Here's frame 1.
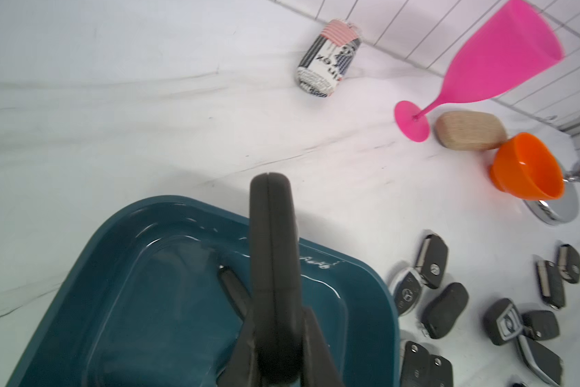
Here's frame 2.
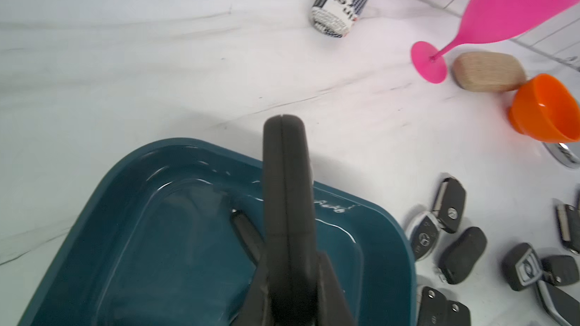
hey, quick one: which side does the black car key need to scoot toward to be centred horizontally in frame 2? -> left
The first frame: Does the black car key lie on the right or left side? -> right
